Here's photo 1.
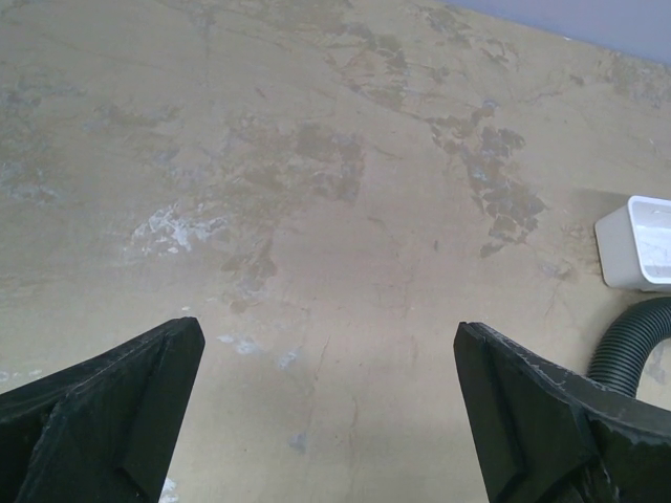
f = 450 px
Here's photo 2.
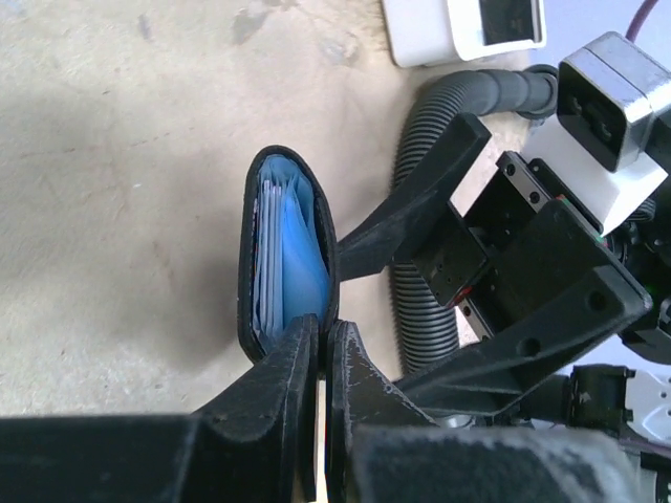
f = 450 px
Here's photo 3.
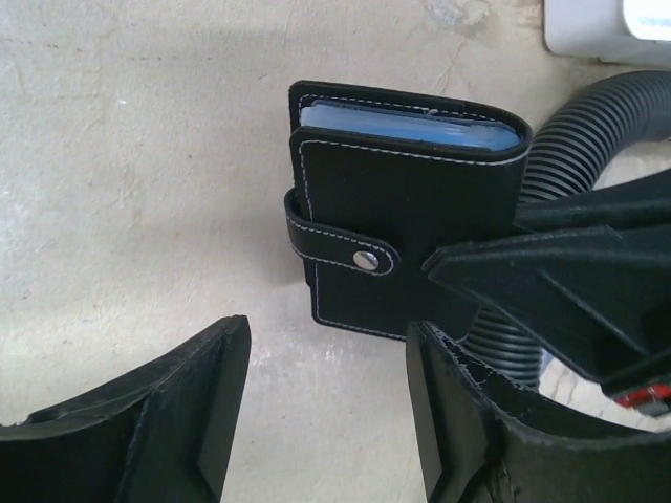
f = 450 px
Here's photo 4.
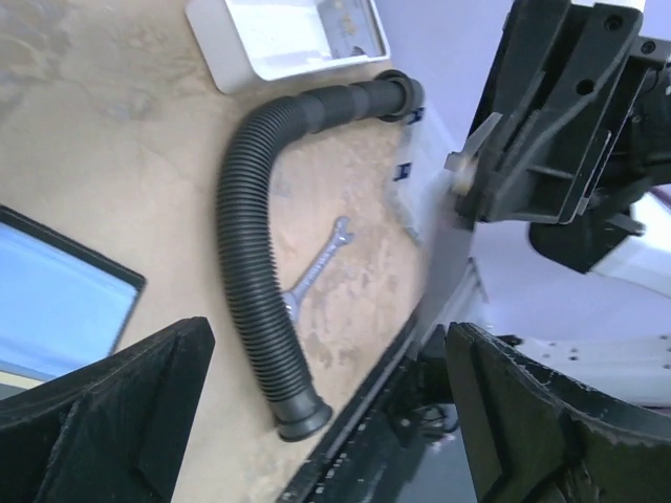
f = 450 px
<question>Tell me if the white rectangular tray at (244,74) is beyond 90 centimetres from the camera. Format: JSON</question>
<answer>{"value": false}</answer>
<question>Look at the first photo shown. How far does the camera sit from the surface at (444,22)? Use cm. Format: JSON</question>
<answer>{"value_cm": 56.6}</answer>
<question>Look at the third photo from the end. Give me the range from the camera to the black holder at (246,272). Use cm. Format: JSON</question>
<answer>{"value_cm": 14.3}</answer>
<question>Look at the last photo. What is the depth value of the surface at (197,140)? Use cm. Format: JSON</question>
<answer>{"value_cm": 40.1}</answer>
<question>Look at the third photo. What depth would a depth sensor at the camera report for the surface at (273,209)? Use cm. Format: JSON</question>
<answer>{"value_cm": 22.5}</answer>
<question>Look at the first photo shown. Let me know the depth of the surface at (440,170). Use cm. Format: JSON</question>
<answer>{"value_cm": 50.2}</answer>
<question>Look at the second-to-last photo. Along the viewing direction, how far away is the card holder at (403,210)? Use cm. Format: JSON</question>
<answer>{"value_cm": 15.2}</answer>
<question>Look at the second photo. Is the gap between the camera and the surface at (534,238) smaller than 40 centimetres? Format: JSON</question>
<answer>{"value": true}</answer>
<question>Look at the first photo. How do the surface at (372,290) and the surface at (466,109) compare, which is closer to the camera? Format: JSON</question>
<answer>{"value": "surface at (372,290)"}</answer>
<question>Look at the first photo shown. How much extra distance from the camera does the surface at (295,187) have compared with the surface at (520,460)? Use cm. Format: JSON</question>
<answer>{"value_cm": 35.7}</answer>
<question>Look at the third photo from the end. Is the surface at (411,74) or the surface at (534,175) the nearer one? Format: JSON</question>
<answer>{"value": "surface at (534,175)"}</answer>
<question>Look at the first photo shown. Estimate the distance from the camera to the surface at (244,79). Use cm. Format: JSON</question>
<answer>{"value_cm": 46.9}</answer>
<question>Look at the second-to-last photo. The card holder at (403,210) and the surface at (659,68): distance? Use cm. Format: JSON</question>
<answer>{"value_cm": 30.0}</answer>
